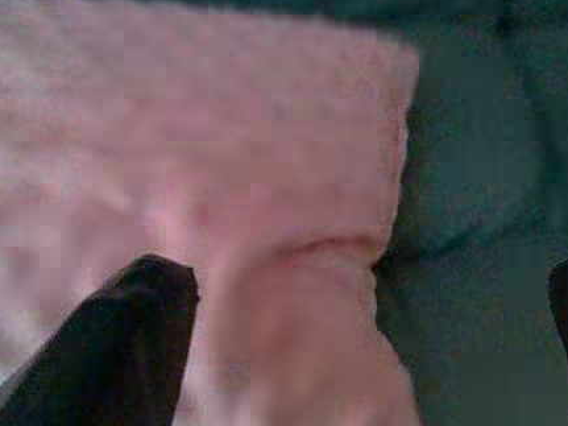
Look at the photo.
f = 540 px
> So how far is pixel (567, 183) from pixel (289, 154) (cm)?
16.8 cm
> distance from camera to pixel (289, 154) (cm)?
Close to 19.7 cm.
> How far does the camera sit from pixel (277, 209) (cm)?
Pixel (277, 209) sits about 17.1 cm away.
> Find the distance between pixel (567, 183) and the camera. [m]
Its depth is about 0.272 m.
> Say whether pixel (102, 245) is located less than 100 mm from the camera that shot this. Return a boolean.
false
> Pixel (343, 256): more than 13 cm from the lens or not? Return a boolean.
true
